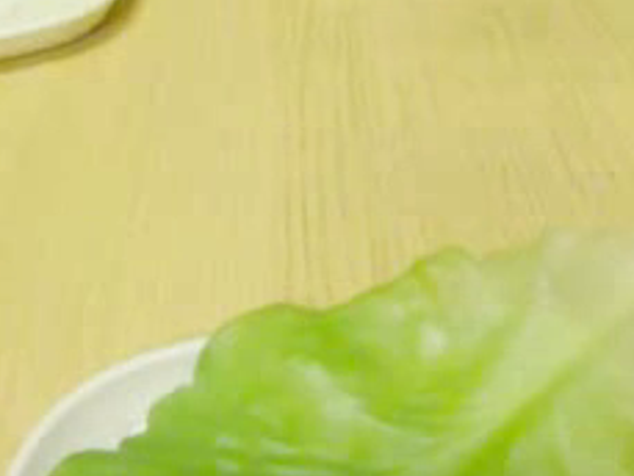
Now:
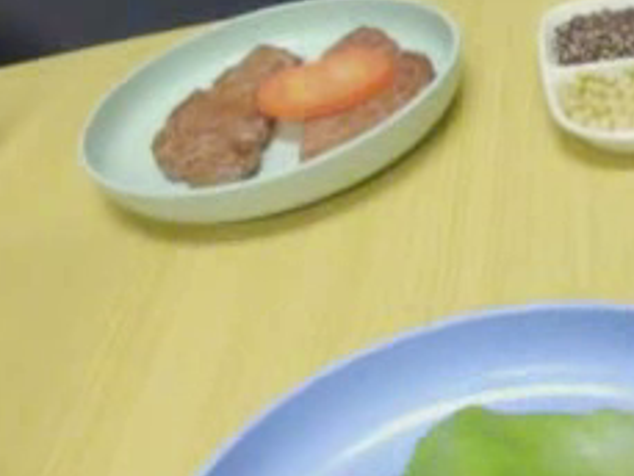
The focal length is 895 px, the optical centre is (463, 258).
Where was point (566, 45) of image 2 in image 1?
out of view
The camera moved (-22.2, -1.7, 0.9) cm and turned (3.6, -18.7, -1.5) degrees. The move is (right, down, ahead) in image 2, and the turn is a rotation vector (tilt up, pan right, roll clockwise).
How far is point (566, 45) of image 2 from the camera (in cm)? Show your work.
Match in image 1: out of view, so can't triangulate
Depth ≈ 46.1 cm
